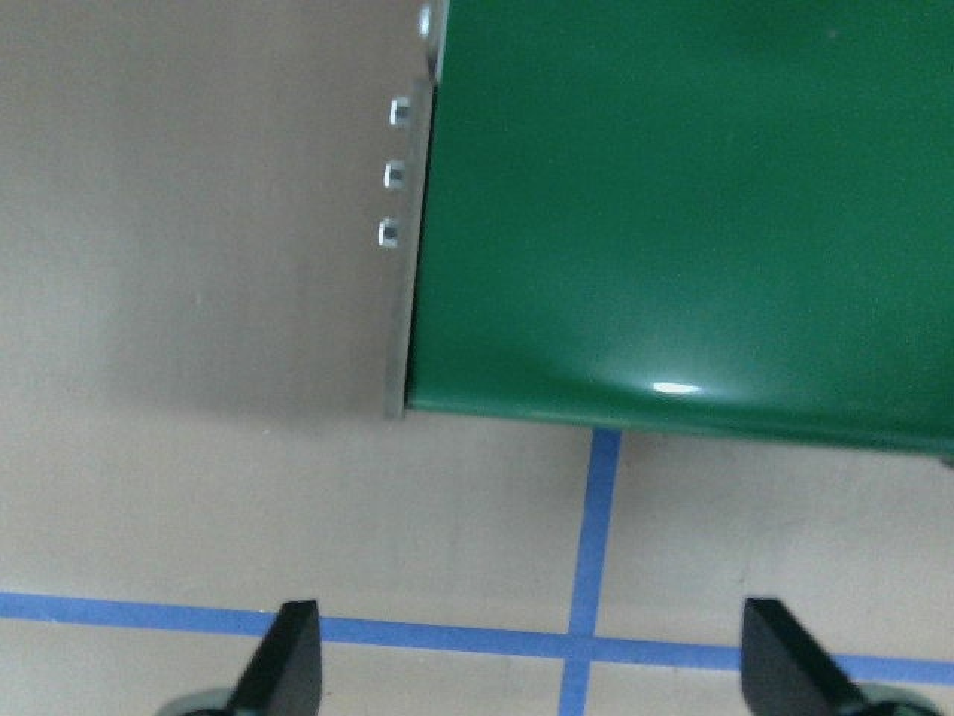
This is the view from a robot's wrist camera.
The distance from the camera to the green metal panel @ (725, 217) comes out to 163 millimeters.
